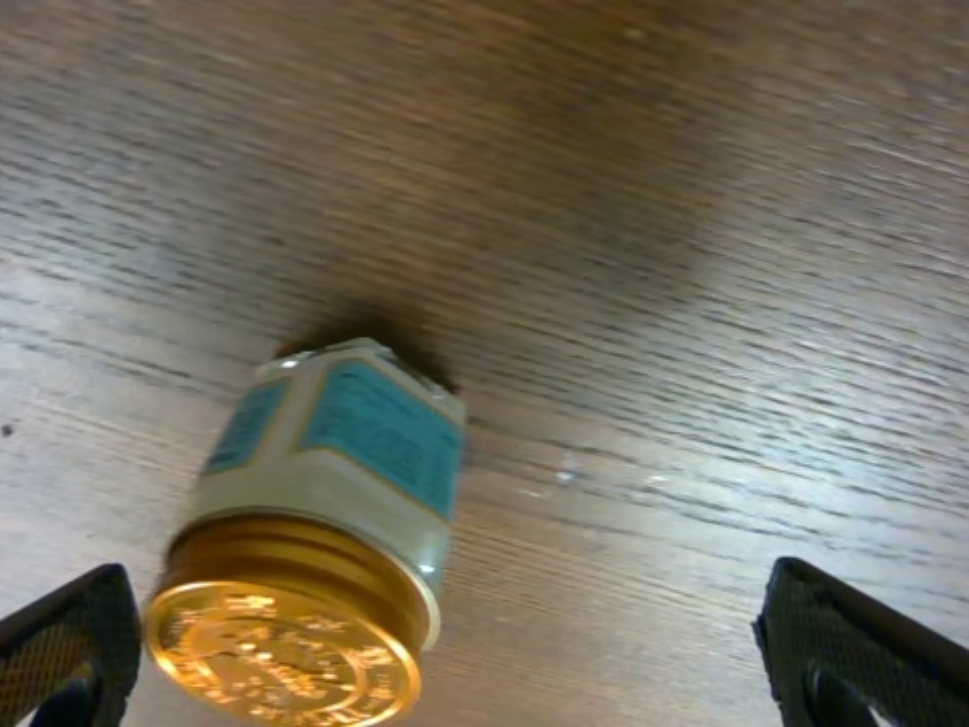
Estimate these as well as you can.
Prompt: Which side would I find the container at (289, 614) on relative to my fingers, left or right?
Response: Left.

